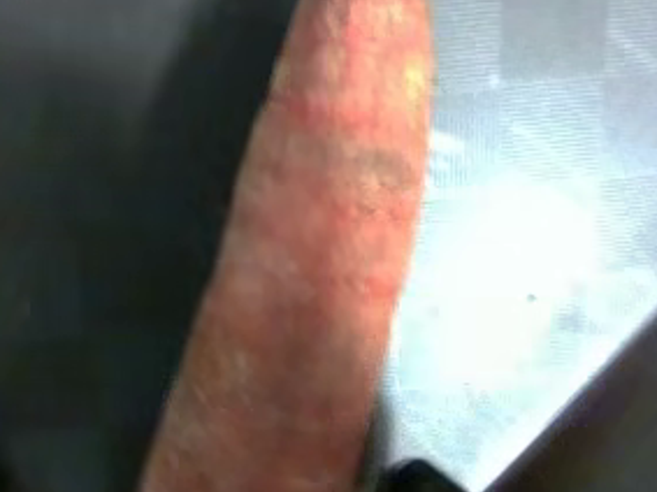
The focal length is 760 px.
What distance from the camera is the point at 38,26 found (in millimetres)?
75

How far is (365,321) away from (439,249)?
0.075 feet

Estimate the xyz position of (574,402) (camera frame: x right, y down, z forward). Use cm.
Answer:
(3.2, 2.1, 10.8)

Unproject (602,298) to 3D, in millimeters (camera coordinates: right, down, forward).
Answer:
(34, 7, 103)

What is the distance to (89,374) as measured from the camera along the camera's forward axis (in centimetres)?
8.8

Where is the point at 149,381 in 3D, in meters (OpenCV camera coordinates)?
(-0.022, 0.017, 0.091)

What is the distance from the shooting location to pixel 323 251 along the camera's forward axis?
0.07 metres

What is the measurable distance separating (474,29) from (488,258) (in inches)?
1.08

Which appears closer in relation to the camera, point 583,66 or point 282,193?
point 282,193

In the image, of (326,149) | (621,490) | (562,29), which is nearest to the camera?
(326,149)

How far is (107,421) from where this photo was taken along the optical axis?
0.09m

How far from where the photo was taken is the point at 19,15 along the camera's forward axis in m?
0.07

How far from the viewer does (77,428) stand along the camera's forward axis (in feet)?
0.29

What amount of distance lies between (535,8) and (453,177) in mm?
21

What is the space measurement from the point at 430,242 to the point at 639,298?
0.03 m

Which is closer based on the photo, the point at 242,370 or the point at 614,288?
the point at 242,370

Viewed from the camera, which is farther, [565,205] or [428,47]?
[565,205]

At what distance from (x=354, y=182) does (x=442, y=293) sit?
31 mm

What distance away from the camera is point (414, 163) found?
7.4cm

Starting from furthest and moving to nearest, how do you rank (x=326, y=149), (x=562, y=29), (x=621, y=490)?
(x=621, y=490) → (x=562, y=29) → (x=326, y=149)

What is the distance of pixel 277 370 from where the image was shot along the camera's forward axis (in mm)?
75

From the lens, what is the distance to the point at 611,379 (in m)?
0.11
